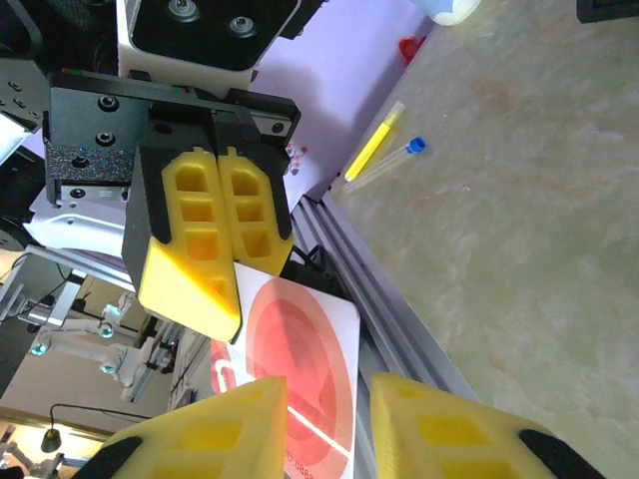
Work out how far point (619, 383) is from point (65, 237). I need it in meters. Digits only. 0.465
Tell me which of point (619, 383) and point (383, 155) sits nearer to the lens. point (619, 383)
How far is point (298, 383) from where the picture was taken (meters)? Digits only. 0.100
In the actual world, point (598, 230) is how far from point (383, 155) (meters)? Digits only. 0.334
Is point (598, 230) further away from the camera than point (65, 237)? Answer yes or no. No
